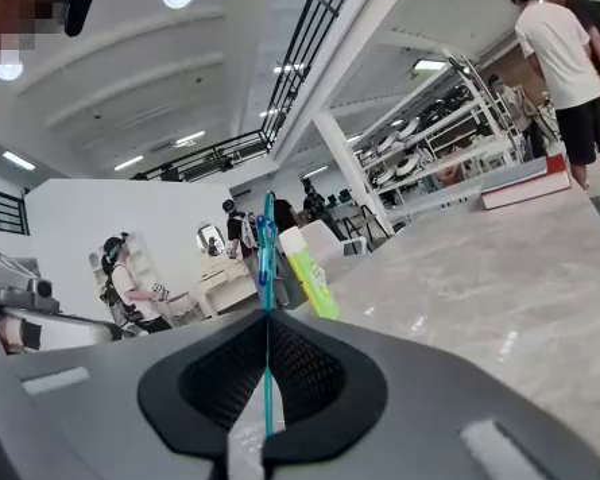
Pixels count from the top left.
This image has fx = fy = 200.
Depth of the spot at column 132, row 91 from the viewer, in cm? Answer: 342.0 cm
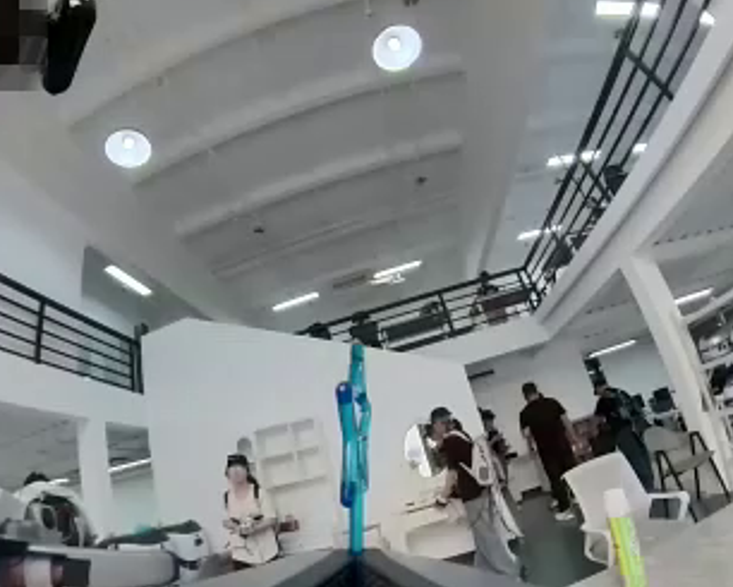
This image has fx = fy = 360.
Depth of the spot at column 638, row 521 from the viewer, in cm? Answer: 155.9 cm
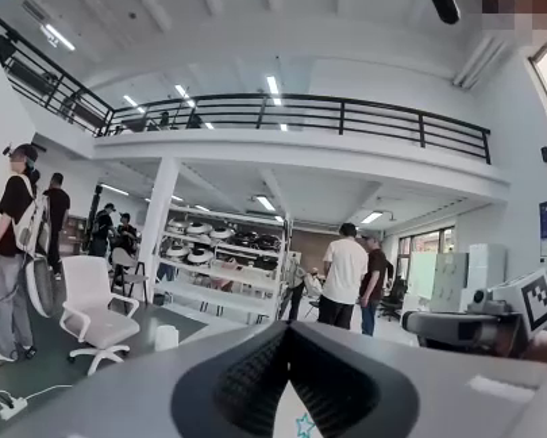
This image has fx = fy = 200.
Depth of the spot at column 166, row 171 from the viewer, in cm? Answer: 301.6 cm
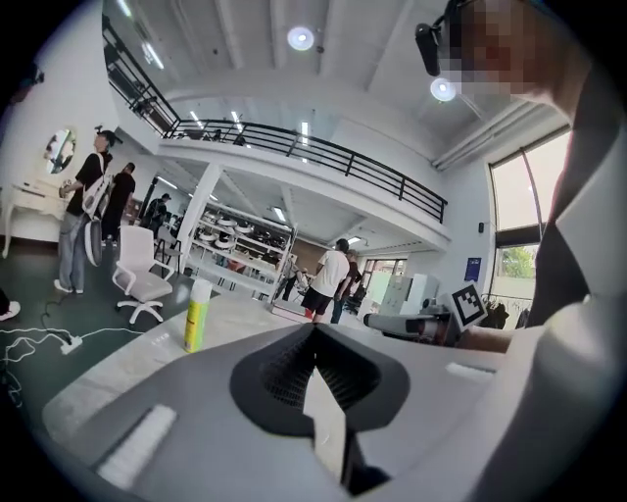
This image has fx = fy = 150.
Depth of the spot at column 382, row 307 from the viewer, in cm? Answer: 368.6 cm
